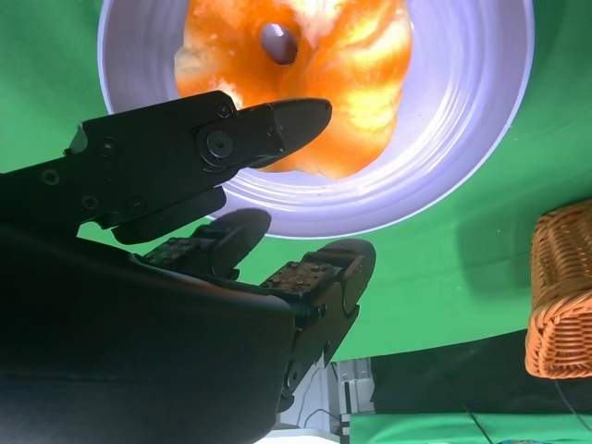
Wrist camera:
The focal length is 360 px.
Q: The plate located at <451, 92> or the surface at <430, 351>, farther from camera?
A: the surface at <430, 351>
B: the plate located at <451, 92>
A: A: the surface at <430, 351>
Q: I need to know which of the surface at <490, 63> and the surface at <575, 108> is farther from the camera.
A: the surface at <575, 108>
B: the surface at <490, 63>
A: A: the surface at <575, 108>
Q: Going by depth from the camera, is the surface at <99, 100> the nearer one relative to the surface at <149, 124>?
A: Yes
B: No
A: B: No
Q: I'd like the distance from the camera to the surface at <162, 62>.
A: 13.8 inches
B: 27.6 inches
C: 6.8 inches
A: C: 6.8 inches
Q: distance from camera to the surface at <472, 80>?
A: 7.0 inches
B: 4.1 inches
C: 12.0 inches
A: A: 7.0 inches
